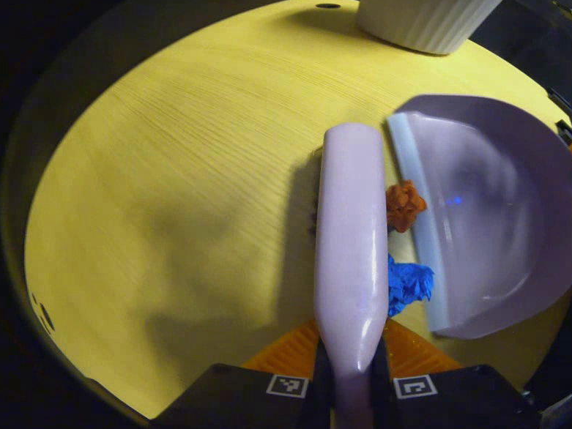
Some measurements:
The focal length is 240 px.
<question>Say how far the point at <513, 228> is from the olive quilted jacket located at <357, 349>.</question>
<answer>I can't spot any olive quilted jacket.</answer>
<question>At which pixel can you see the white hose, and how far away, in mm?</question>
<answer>I can't spot any white hose.</answer>
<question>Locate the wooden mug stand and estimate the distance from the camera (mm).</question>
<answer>I can't answer that: there isn't a wooden mug stand in the photo.</answer>
